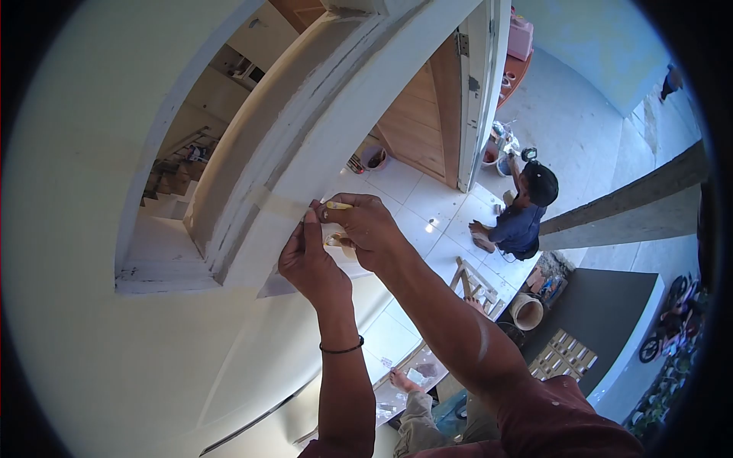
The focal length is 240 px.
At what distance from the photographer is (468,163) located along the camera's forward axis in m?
1.471

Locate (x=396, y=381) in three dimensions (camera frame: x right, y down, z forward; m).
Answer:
(0.211, 0.828, 1.141)

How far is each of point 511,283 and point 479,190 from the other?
40.32 inches

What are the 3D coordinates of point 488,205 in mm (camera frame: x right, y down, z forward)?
(1296, -301, 2090)

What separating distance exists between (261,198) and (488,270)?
7.566 feet

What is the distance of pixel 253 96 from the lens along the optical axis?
227 mm

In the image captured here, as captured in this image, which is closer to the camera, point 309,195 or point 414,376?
point 309,195

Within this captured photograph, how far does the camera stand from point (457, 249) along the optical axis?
2.209 m

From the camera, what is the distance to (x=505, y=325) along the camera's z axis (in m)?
2.186

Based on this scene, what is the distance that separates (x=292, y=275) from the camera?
292 millimetres

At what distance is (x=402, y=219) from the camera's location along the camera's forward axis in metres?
2.454

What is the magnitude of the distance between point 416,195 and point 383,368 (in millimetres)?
1975

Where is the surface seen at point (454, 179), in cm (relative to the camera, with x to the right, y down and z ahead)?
(86.9, -51.2, 198.2)

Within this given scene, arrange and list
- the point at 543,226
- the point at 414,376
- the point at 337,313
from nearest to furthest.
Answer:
the point at 337,313 → the point at 414,376 → the point at 543,226

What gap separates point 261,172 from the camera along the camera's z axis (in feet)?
0.728

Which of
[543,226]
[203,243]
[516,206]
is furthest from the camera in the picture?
[543,226]

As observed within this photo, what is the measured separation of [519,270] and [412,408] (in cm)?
183.3

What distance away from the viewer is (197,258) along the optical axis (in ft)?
0.733

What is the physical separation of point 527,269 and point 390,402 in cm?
182.5

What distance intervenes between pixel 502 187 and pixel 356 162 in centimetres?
168.4

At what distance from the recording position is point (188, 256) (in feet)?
0.726

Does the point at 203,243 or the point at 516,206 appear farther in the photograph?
the point at 516,206

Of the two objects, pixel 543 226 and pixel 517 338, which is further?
pixel 517 338
